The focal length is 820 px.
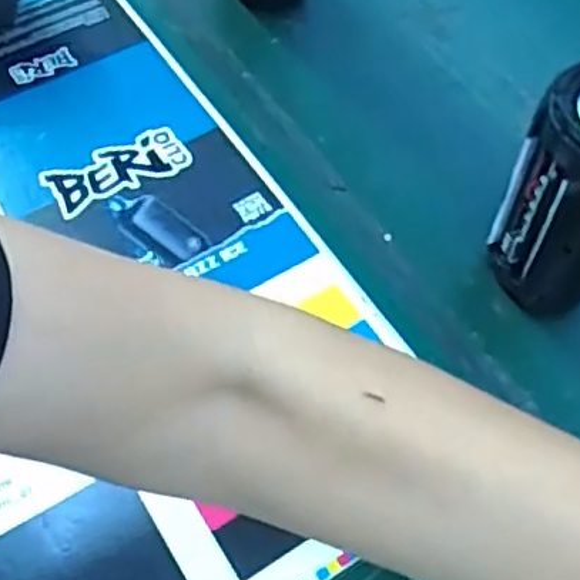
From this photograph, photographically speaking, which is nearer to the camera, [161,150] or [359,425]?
[359,425]

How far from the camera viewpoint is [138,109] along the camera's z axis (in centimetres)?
50.2

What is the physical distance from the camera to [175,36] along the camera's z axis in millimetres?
557

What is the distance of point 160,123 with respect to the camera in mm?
499

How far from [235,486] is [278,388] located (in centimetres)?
4.2

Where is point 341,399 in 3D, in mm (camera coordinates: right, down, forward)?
(17, 36, 272)

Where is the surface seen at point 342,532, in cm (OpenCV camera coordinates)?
(1.8, 8.5, 29.1)

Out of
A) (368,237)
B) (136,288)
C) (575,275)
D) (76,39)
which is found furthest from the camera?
(76,39)

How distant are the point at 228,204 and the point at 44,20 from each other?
197mm

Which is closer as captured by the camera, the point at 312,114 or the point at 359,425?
the point at 359,425

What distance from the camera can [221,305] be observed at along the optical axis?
0.926 feet

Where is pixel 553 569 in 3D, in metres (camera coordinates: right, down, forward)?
(0.086, 0.091, 0.272)

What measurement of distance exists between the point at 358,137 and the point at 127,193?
15.2 cm

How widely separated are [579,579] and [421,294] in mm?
218

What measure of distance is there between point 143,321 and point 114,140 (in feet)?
0.842

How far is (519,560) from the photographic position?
10.80 inches

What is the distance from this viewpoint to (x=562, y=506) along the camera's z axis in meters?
0.262

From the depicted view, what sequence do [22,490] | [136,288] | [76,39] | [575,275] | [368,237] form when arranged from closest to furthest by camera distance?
1. [136,288]
2. [22,490]
3. [575,275]
4. [368,237]
5. [76,39]

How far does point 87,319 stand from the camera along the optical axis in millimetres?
250

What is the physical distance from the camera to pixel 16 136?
49.5 cm

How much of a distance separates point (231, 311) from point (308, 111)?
0.918 ft

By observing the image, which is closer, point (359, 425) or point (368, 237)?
point (359, 425)

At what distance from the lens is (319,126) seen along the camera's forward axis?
52.6cm
